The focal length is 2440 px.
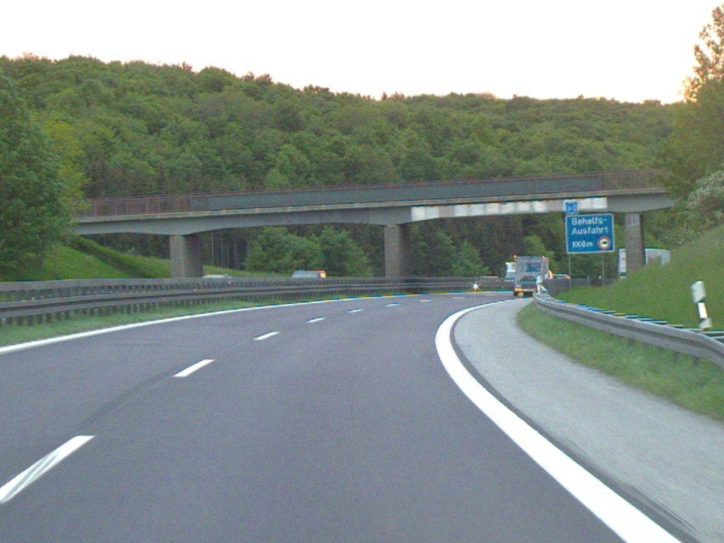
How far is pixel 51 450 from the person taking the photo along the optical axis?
19.5 meters

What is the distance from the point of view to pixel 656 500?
15935mm

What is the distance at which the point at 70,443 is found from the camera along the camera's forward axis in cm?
2043

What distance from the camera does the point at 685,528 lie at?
14231 mm

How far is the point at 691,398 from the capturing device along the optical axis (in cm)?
2732
